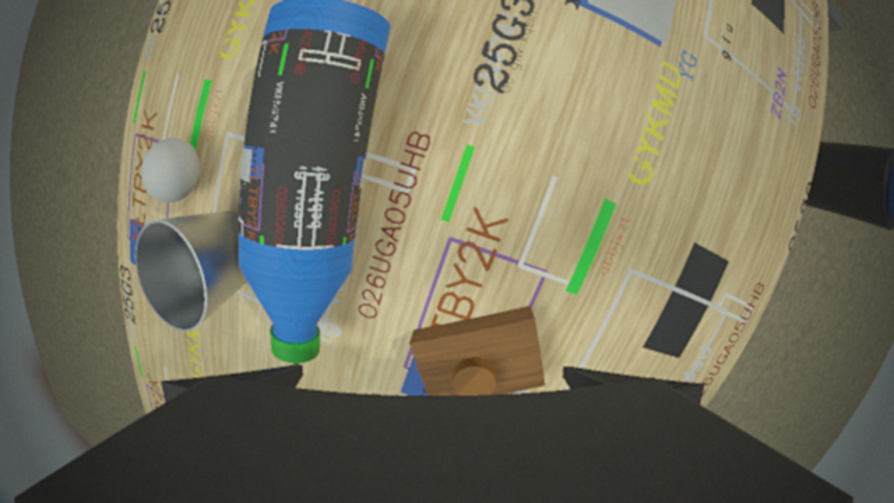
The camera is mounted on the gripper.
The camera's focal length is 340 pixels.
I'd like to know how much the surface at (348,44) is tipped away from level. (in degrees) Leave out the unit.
46
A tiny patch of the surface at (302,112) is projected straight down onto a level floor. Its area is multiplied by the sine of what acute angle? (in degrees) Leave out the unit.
69
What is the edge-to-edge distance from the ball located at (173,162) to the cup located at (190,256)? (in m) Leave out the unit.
0.017
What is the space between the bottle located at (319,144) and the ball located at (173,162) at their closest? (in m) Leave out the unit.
0.059
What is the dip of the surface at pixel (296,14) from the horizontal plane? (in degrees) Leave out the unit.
1
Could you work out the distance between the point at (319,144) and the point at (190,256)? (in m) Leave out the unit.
0.144
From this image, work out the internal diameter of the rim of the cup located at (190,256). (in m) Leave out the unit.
0.061
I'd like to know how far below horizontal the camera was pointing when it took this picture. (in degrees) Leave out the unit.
74
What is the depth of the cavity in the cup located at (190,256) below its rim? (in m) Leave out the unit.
0.058
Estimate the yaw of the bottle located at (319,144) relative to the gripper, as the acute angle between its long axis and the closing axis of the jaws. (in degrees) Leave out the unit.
81
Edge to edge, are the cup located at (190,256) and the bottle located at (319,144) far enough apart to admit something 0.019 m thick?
no
